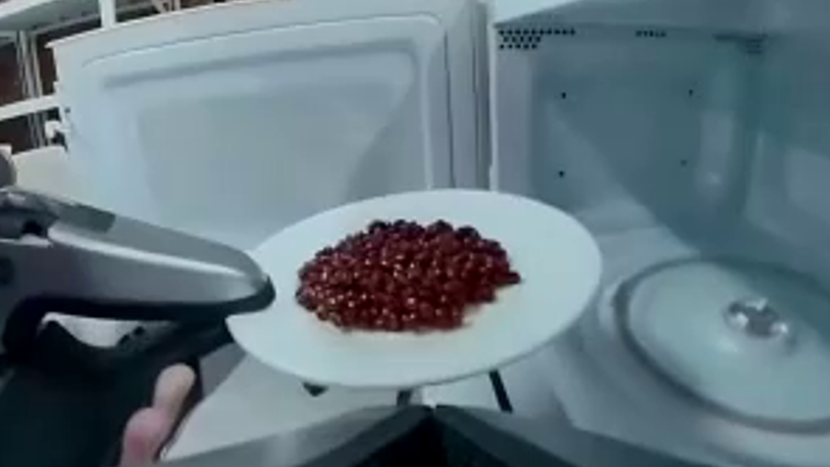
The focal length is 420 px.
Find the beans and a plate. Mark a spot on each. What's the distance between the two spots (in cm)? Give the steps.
Beans: at (409, 271), depth ≈ 14.9 cm
Plate: at (516, 305), depth ≈ 13.5 cm
Gap in the image plane ≈ 3.7 cm
Depth gap = 14.9 - 13.5 = 1.4 cm
Distance = √(gap in the image plane² + depth gap²) = √(3.7² + 1.4²) = 4.0 cm
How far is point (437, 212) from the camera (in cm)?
20.5
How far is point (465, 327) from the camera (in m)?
0.129
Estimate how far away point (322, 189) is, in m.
0.304
